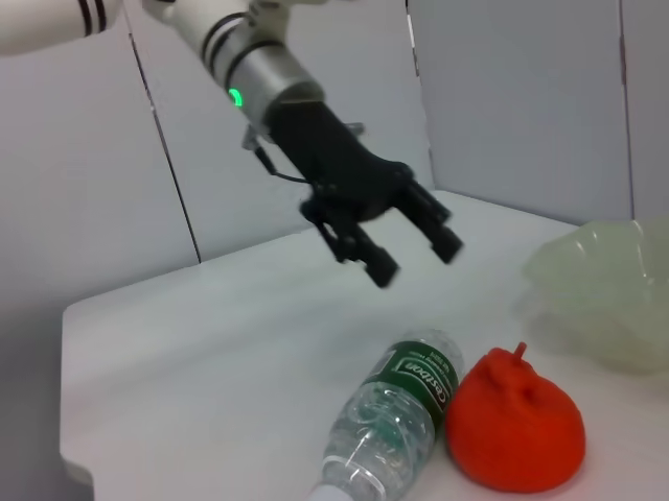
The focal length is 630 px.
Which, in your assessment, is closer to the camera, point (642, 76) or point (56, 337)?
point (642, 76)

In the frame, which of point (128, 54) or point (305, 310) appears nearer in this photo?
point (305, 310)

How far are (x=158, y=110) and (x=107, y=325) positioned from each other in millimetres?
304

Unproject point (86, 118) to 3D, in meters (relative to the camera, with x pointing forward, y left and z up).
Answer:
(0.846, 0.338, 0.177)

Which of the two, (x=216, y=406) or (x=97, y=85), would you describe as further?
(x=97, y=85)

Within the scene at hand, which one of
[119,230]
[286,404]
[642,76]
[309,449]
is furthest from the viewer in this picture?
[119,230]

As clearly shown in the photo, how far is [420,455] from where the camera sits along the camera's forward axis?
387 millimetres

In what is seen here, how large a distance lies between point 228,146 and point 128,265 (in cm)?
22.4

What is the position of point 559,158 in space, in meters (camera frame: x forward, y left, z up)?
(0.770, -0.264, 0.114)

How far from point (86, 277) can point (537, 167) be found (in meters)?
0.631

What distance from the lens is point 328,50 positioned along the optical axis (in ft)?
3.061

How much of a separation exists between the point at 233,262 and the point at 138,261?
0.454ft

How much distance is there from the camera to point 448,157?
993 millimetres

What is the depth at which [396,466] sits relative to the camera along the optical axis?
36.8 centimetres

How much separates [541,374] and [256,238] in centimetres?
57.3

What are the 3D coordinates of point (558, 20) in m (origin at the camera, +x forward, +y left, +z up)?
(0.702, -0.239, 0.255)

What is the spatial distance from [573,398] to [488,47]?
1.705ft

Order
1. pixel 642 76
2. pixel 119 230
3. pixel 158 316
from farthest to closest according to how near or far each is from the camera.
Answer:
pixel 119 230, pixel 158 316, pixel 642 76

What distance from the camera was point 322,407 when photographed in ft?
1.667

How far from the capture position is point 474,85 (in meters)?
0.876

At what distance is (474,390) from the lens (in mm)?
398

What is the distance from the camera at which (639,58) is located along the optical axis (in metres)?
0.626

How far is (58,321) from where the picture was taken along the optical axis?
0.894 metres
